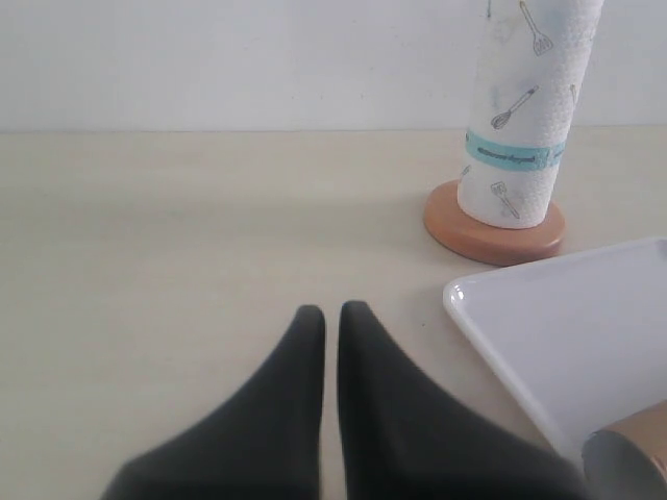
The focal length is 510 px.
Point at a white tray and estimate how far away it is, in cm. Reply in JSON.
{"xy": [568, 328], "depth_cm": 37.8}
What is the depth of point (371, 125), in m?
0.684
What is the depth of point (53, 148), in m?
0.607
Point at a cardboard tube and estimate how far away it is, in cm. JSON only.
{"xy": [626, 453], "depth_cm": 23.8}
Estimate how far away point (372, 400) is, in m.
0.075
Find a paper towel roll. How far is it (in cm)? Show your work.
Location: (538, 41)
Edges: (475, 93), (571, 119)
Span in pixels = sqrt((571 - 475)^2 + (119 - 93)^2) = 99 px
True span: about 7.3 cm
Depth = focal length * true span / span in pixels = 510 * 7.3 / 99 = 37.6 cm
